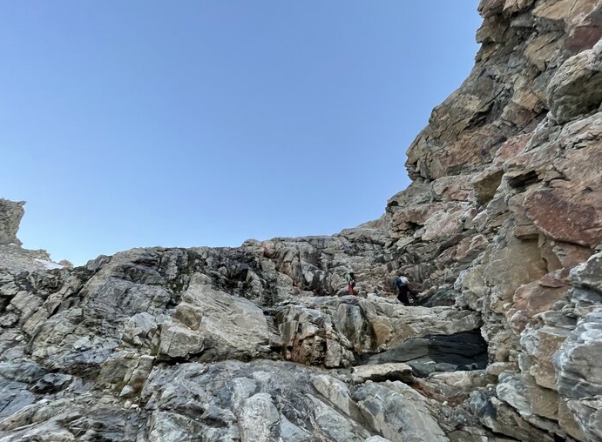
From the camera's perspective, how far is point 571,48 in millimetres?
16500

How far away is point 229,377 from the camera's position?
13622 millimetres

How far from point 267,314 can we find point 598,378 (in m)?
17.5

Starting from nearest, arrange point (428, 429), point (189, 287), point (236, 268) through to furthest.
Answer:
point (428, 429) → point (189, 287) → point (236, 268)

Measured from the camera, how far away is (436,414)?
34.1ft

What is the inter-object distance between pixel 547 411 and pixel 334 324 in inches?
433

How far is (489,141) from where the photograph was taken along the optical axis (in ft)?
113

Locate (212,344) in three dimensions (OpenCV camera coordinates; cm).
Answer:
(-474, 671, 1618)

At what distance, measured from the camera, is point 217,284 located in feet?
87.8

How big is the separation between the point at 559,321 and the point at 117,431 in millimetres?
15144

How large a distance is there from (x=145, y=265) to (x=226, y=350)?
15.7m

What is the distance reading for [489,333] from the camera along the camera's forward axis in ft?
41.3

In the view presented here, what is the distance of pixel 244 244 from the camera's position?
38.7m

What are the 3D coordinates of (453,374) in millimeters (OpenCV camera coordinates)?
(6564, 6602, 12132)

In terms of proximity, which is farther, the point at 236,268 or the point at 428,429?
the point at 236,268

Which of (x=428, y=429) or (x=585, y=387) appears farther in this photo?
(x=428, y=429)

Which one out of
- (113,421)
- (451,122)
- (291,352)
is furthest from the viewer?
(451,122)

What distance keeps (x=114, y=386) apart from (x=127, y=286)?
11.5 m

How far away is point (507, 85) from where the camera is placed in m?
33.5

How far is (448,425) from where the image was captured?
9888 mm

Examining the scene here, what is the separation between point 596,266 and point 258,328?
53.0 ft

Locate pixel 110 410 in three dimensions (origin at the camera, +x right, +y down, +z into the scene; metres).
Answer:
(-7.55, 7.58, 12.08)

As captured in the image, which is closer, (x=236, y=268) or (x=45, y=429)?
(x=45, y=429)
